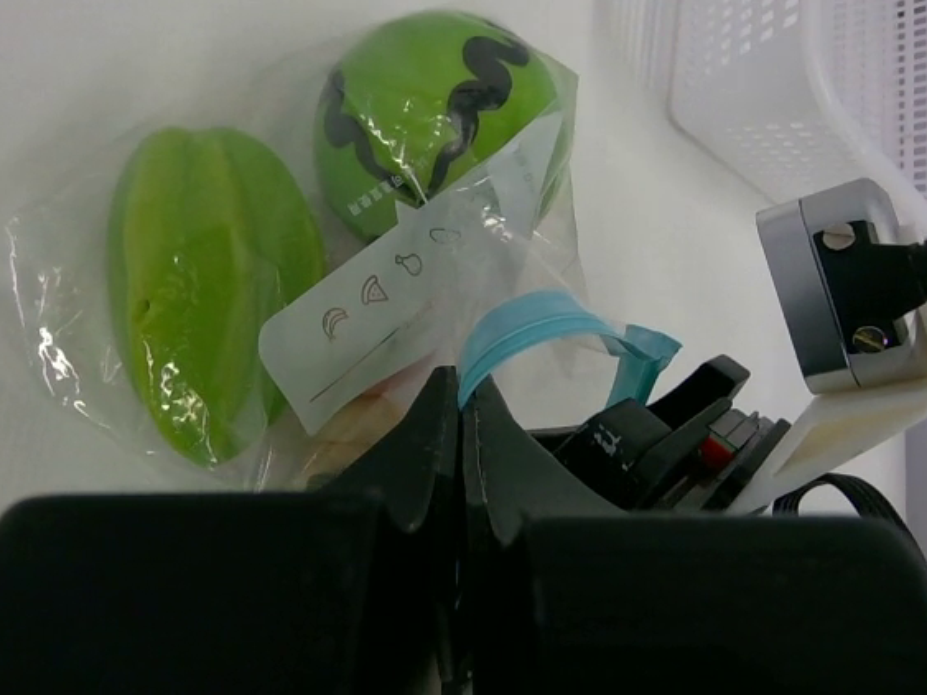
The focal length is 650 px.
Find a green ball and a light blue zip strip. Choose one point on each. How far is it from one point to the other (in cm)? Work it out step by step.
Green ball: at (435, 93), depth ≈ 17.3 cm
Light blue zip strip: at (537, 317), depth ≈ 13.3 cm
Gap in the image plane ≈ 6.3 cm
Depth gap = 17.3 − 13.3 = 4.0 cm
Straight-line distance = √(gap in the image plane² + depth gap²) = √(6.3² + 4.0²) = 7.5 cm
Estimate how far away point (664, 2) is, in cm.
40.6
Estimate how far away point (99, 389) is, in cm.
19.1
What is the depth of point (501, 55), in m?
0.184
